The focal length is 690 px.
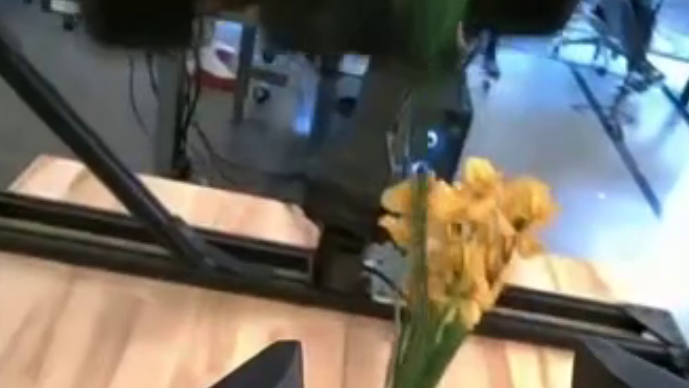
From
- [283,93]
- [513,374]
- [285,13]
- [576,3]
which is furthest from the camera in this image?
[283,93]

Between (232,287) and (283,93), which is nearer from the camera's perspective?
(232,287)

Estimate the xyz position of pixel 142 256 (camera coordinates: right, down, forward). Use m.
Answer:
(-0.193, 0.061, 0.668)

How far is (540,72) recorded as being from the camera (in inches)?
172.22

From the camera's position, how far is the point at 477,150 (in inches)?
123.93

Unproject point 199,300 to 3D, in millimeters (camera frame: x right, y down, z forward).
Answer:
(-136, 102, 651)

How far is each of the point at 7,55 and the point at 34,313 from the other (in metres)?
0.21

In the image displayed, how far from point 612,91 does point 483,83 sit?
85.1 centimetres

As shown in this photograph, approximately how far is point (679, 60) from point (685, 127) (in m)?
0.53

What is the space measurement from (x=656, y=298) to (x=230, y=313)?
0.49 meters

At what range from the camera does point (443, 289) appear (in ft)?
1.15

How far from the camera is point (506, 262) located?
35.8cm

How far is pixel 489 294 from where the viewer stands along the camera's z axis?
14.03 inches

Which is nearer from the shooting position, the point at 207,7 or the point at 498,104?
the point at 207,7

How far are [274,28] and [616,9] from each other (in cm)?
434.5

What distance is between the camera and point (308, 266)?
27.76 inches

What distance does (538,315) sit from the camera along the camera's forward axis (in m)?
0.72

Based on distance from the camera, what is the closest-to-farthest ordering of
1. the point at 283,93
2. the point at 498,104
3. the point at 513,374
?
the point at 513,374 < the point at 283,93 < the point at 498,104

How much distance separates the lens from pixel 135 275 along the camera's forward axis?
0.67 metres

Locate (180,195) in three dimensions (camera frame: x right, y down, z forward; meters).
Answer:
(-0.186, 0.003, 0.800)

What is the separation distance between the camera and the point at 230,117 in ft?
9.24

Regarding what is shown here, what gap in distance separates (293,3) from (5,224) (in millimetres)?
543
